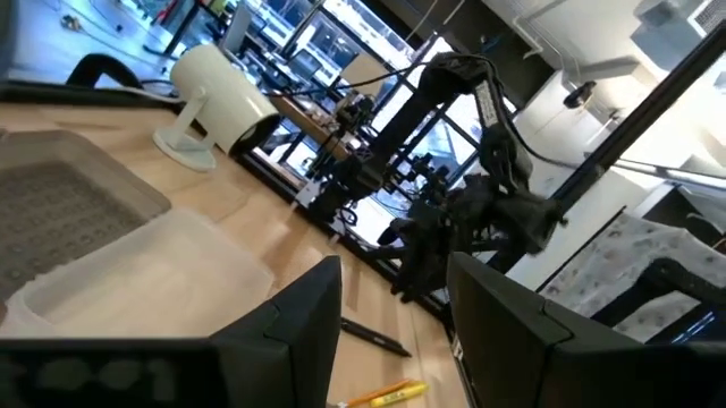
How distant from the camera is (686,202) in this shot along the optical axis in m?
3.46

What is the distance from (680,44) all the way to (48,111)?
11.150 ft

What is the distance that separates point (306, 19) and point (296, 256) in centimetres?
407.6

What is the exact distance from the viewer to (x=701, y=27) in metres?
2.33

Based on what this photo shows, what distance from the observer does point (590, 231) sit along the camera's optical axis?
3.34 m

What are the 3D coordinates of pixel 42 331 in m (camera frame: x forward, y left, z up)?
(0.206, 0.183, -0.070)

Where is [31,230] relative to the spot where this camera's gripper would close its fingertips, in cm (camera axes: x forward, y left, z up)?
(18.0, 27.7, 0.1)

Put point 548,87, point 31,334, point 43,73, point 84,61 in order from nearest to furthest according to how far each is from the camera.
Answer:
point 31,334
point 84,61
point 43,73
point 548,87

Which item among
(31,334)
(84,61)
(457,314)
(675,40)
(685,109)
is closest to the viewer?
(457,314)

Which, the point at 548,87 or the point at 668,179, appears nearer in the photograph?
the point at 668,179

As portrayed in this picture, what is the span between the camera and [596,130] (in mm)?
3919

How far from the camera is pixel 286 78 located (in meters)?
3.96

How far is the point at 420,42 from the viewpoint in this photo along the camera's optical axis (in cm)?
413.3

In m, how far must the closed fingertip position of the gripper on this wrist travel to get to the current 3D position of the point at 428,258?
0.42

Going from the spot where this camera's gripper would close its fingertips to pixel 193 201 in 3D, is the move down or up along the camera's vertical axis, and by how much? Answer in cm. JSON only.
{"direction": "up", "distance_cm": 2.8}

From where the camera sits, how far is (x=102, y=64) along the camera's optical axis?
590 mm

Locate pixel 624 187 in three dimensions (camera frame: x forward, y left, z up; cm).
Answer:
(341.7, -243.1, 19.1)

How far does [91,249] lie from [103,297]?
0.06 metres

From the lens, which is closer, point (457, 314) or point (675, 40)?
point (457, 314)

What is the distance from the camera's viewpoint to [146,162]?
0.50 metres

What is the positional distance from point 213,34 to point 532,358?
15.314ft

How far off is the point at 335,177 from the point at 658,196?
382.2 cm

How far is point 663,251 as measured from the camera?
2.22m

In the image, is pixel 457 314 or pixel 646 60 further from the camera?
pixel 646 60

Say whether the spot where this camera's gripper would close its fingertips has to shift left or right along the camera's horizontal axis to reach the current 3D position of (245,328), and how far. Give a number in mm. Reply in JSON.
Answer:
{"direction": "left", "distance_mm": 31}

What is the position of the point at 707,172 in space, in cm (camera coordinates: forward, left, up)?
(290.9, -273.4, 28.1)

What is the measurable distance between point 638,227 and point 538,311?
3.08m
